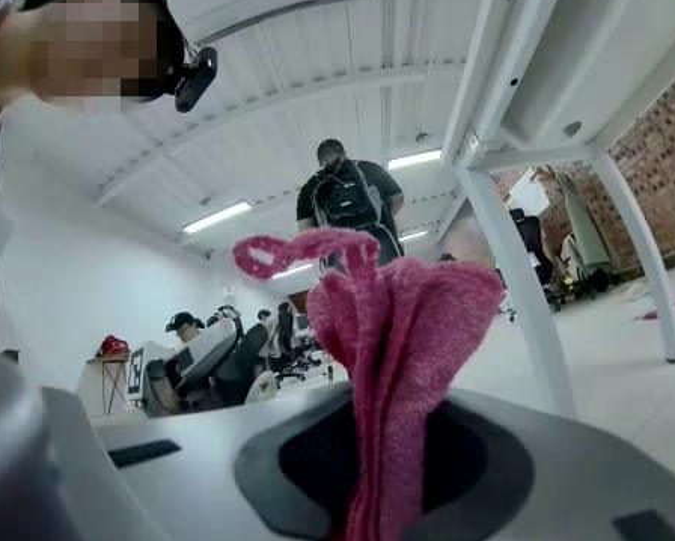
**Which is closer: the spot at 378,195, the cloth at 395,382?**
Looking at the spot at 378,195 and the cloth at 395,382, what sits nearer the lens is the cloth at 395,382.

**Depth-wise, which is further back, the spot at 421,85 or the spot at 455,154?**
Seen from the camera, of the spot at 421,85 and the spot at 455,154 the further one is the spot at 421,85.

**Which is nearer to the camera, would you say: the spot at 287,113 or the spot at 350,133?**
The spot at 287,113 and the spot at 350,133 differ in depth, and the closer of them is the spot at 287,113.

